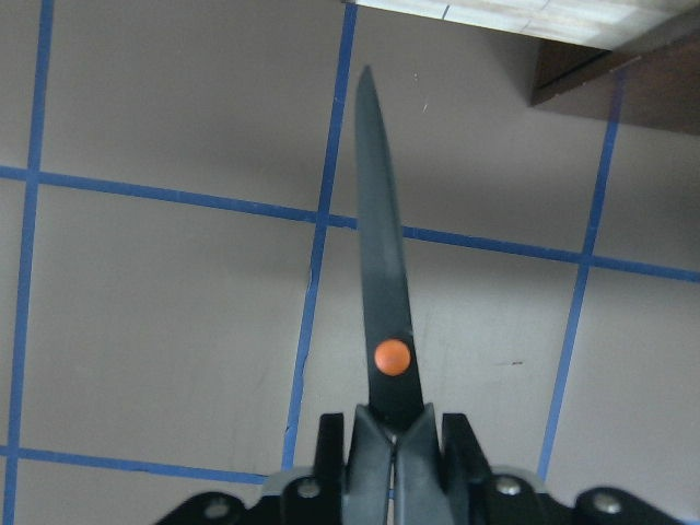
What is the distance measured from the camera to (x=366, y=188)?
0.16 meters

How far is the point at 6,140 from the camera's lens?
41.2cm

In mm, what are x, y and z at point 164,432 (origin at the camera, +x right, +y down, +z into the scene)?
(-170, 152, 450)

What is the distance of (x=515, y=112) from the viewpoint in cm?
43.5

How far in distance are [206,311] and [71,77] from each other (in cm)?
22.0

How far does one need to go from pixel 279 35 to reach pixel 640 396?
46.0 centimetres

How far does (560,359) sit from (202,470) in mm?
342

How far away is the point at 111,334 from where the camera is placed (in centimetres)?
43.7

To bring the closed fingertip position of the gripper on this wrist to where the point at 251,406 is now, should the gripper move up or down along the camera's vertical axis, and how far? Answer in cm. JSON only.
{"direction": "down", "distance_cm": 7.1}

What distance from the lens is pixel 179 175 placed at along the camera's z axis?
0.42 meters

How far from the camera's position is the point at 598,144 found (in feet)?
1.45

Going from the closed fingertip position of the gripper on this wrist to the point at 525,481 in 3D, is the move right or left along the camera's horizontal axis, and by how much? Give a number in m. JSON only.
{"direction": "right", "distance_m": 0.027}

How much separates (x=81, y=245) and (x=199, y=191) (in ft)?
0.36

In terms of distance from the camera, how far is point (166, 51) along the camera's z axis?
1.348ft

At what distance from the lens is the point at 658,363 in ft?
1.55

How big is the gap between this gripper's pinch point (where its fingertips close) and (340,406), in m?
0.31

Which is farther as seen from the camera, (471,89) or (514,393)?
(514,393)

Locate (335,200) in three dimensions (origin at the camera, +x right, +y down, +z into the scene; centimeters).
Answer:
(-1.7, -5.2, 43.4)

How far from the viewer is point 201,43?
41.2 cm

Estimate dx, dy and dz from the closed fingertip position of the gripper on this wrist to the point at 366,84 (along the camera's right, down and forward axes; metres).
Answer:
(-0.008, -0.118, 0.009)

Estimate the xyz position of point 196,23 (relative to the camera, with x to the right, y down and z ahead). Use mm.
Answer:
(-129, -193, 410)

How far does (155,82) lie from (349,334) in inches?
10.47

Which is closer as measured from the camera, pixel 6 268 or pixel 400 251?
pixel 400 251

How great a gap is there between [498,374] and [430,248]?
0.13 meters

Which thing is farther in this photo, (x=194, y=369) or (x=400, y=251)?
(x=194, y=369)
